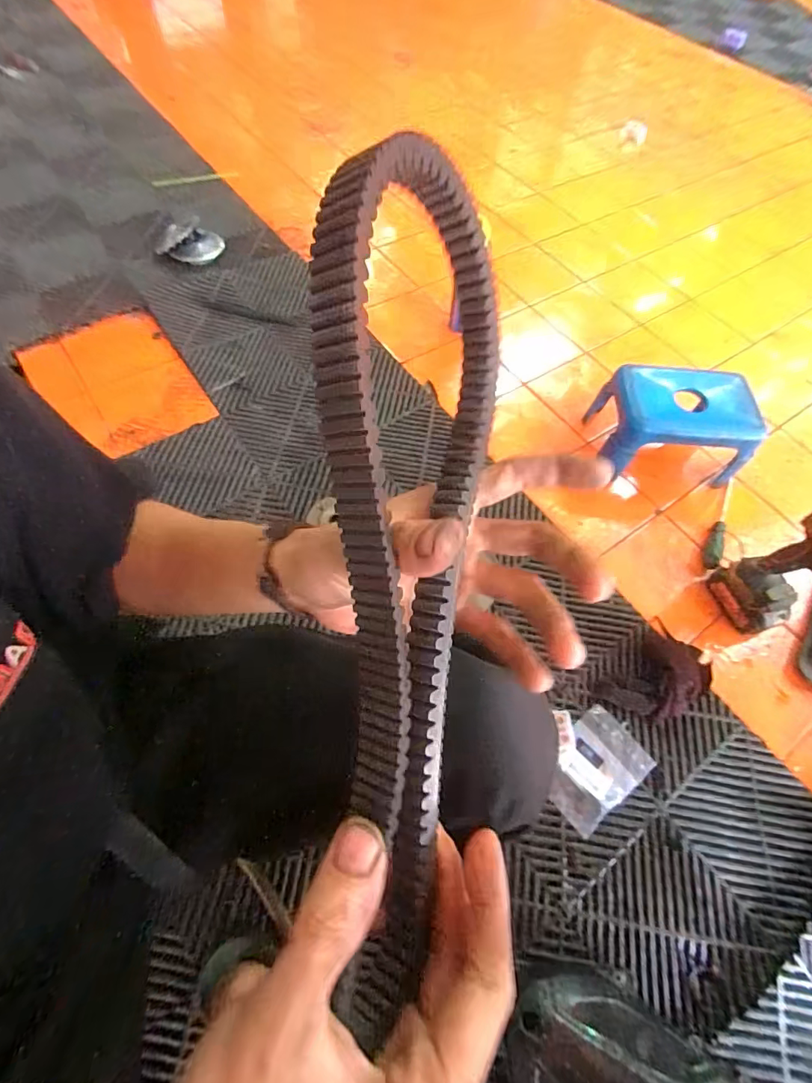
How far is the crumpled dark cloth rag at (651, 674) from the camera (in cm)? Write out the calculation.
Edge pixels: (610, 653), (701, 697)
True size parallel to the image plane ≈ 15.8 cm
Size in pixels = √((701 - 610)² + (697 - 653)²) = 101 px
Focal length ≈ 470 px
Distance = focal length · true size / size in pixels = 470 · 15.8 / 101 = 73.5 cm
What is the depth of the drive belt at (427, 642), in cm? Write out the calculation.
Edge pixels: (387, 136), (387, 1038)
True size parallel to the image plane ≈ 37.6 cm
Size in pixels = 1038 - 136 = 902 px
Distance = focal length · true size / size in pixels = 470 · 37.6 / 902 = 19.6 cm
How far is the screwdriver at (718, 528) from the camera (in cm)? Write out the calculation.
Edge pixels: (727, 482), (716, 569)
True size parallel to the image plane ≈ 16.6 cm
Size in pixels = √((727 - 716)² + (569 - 482)²) = 88 px
Distance = focal length · true size / size in pixels = 470 · 16.6 / 88 = 88.7 cm
